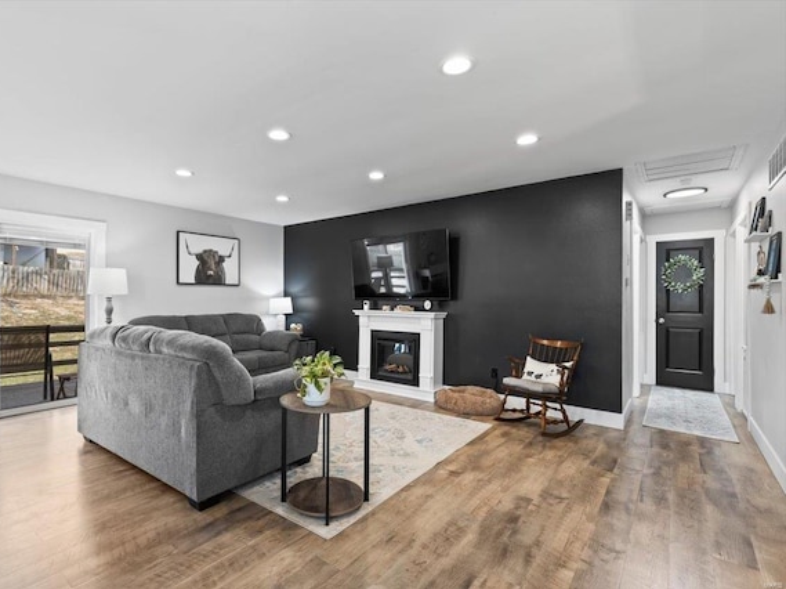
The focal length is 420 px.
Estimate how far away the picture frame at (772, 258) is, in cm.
296.5
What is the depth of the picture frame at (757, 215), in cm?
344.8
